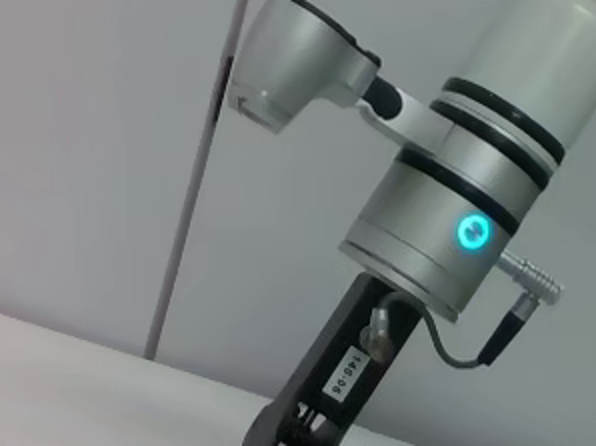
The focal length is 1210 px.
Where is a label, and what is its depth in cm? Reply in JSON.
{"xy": [351, 367], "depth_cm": 47.2}
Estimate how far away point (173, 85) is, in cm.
75.8
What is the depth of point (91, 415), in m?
0.667
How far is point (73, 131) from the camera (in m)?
0.767
